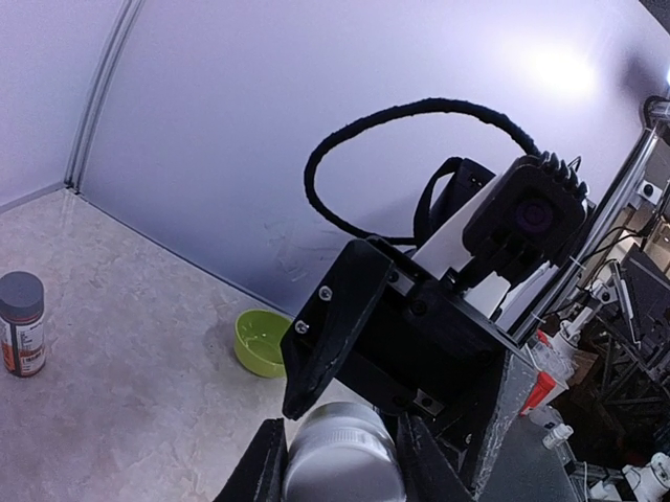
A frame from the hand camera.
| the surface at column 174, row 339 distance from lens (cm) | 46.9 |
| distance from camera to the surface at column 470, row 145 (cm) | 60.6 |
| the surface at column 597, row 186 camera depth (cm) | 61.1 |
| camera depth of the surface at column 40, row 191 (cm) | 55.9 |
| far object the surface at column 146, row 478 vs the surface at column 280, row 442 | surface at column 146, row 478 |
